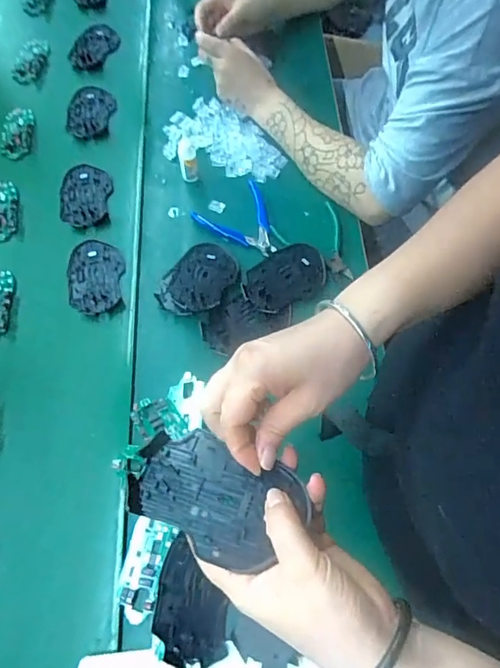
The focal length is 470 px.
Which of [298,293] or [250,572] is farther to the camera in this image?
[298,293]

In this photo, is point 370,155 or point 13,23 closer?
point 370,155

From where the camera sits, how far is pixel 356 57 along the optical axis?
43.51 inches

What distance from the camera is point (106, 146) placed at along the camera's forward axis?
71.3 centimetres

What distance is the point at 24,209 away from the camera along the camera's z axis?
67.6 centimetres

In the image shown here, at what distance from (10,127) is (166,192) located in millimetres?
286

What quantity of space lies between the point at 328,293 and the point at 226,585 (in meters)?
0.382

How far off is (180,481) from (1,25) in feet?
2.920

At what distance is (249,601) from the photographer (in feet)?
0.893

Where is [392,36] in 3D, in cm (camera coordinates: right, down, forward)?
(22.8, -47.4, 75.0)

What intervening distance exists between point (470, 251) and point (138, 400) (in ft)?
1.220

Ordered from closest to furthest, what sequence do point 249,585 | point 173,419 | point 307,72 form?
point 249,585, point 173,419, point 307,72

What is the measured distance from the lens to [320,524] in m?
0.311

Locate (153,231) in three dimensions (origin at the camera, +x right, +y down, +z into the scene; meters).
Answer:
(-0.134, -0.141, 0.648)

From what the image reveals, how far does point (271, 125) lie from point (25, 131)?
1.246ft

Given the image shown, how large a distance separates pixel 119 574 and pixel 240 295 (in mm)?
331

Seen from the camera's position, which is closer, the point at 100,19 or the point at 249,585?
the point at 249,585

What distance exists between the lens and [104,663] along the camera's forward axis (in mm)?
429

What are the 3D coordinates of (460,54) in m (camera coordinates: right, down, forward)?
(0.231, -0.306, 0.514)

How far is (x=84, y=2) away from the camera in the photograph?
0.856m

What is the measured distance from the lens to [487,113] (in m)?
0.558

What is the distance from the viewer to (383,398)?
1.165 ft

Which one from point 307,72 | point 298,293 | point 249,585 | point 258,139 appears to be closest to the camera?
point 249,585
